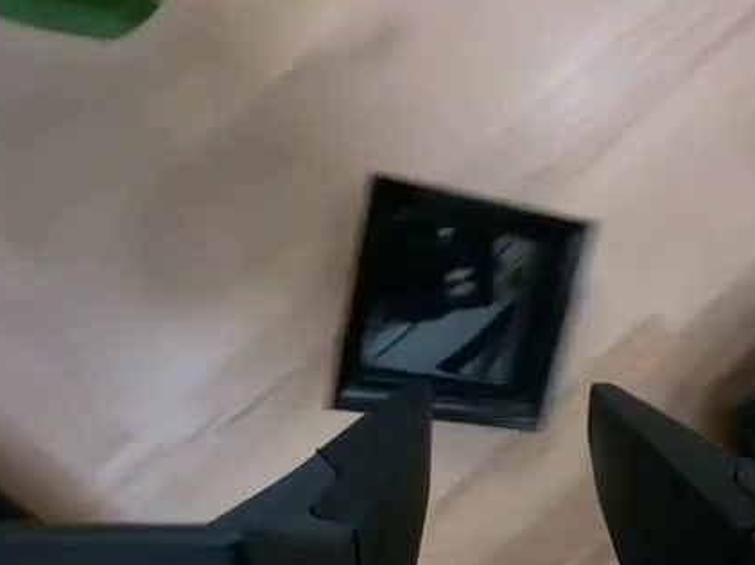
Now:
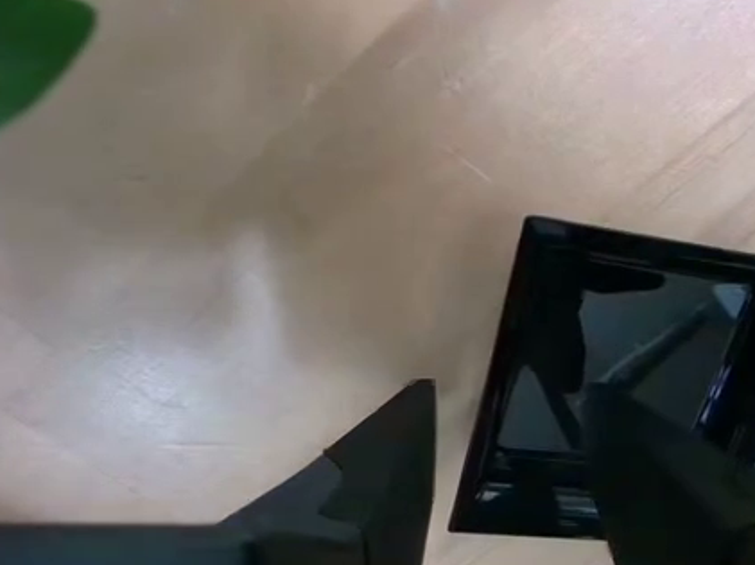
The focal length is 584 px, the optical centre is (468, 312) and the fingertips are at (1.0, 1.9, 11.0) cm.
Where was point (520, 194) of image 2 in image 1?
[380, 165]
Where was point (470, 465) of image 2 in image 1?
[341, 370]
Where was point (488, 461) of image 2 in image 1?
[353, 370]
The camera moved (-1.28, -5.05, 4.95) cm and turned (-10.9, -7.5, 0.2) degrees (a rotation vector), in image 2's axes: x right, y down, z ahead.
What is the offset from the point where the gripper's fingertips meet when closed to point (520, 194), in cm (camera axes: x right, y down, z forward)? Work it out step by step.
Match in image 1: (380, 165)
Lens distortion: small
Corrected for the turn = (380, 165) rotated by (10.9, 7.5, -0.2) degrees = (453, 42)
Shift in y = 42 − 194 = -152 px
Pixels from centre = 42 − 312 = -270 px
Depth = (focal length × move down − pixels from centre × move ahead) ÷ shift = (584 × (-5.05) − (-270) × 4.95) ÷ (-152) = (-2949.2 − (-1336.5)) ÷ (-152) = -1612.7 ÷ (-152) = 10.6 cm
Right of the camera = (x − centre x) × depth ÷ focal length = (520 − 468) × 10.6 ÷ 584 = 0.9 cm
Down from the camera = (y − centre y) × depth ÷ focal length = (194 − 312) × 10.6 ÷ 584 = -2.1 cm
From the fingertips = (right, down, depth) − fingertips = (0.9, -2.1, 10.6) − (1.0, 1.9, 11.0) = (-0.1, -4.0, -0.4) cm
Would closing now pinch that exact spot? no
